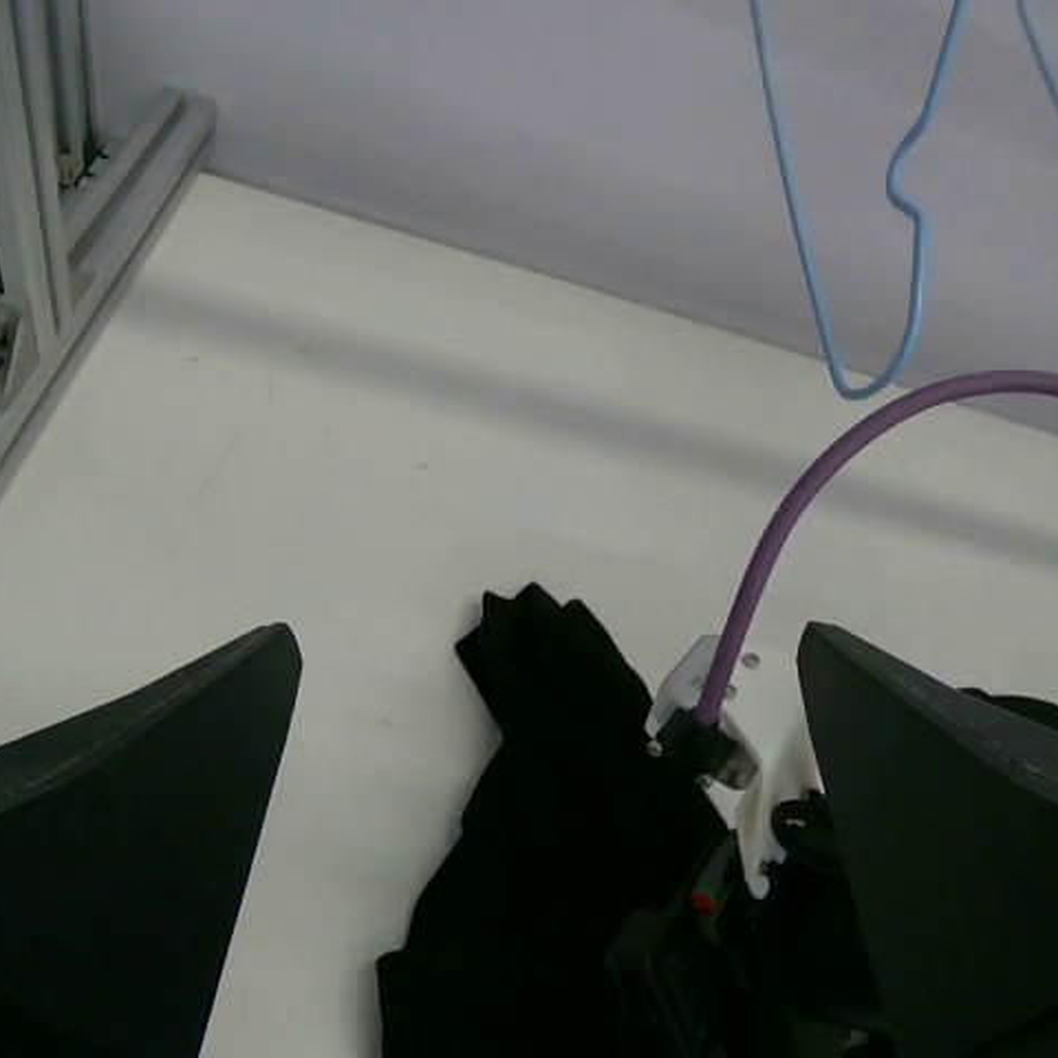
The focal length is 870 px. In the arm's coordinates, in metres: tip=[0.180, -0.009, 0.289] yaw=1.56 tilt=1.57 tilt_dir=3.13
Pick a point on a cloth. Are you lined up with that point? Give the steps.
Cloth: pixel (583, 832)
Going straight down, the gripper lands at: (348, 996)
Error right in the picture ≈ 0.099 m
Error up in the picture ≈ 0.075 m
Picture right, in the arm's axes = (cos(yaw), sin(yaw)) = (cos(1.56), sin(1.56)) = (0.011, 1.000)
Picture up, in the arm's axes = (-sin(yaw), cos(yaw)) = (-1.000, 0.011)
Move = error right × picture right + error up × picture up = 0.099 × (0.011, 1.000) + 0.075 × (-1.000, 0.011) = (-0.074, 0.100) m
New position = tip + move = (0.180, -0.009) + (-0.074, 0.100) = (0.106, 0.091) m
Distance to move = √((-0.074)² + 0.100²) = 0.124 m
Lined up (within 0.02 m)? 0.124 ≥ 0.02, so no
